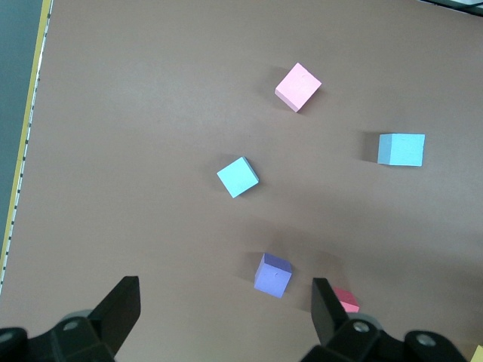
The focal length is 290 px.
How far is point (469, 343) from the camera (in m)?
0.65
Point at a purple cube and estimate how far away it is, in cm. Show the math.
Position in the image: (274, 273)
Opposite edges: (266, 292), (279, 258)
Apparent span = √((279 − 266)² + (292 − 258)²) = 36 px
Physical span ≈ 7.5 cm
Depth = focal length × physical span / apparent span = 290 × 7.5 / 36 = 60.4 cm
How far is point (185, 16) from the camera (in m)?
0.60
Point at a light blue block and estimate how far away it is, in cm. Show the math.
Position in the image: (237, 176)
Opposite edges: (225, 185), (252, 168)
Apparent span = √((252 − 225)² + (185 − 168)²) = 32 px
Physical span ≈ 6.3 cm
Depth = focal length × physical span / apparent span = 290 × 6.3 / 32 = 57.1 cm
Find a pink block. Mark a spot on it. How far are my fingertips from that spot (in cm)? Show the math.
Where the fingertips would meet: pixel (225, 294), depth ≈ 16.4 cm
Pink block: pixel (297, 87), depth ≈ 54.9 cm
Ahead = object depth − fingertip depth = 54.9 − 16.4 = 38.5 cm
Right of the fingertips ≈ 11.2 cm
Down from the fingertips ≈ -24.5 cm
Straight-line distance = √(ahead² + right² + down²) = √(38.5² + 11.2² + (-24.5)²) = 47.0 cm
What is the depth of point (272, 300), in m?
0.67
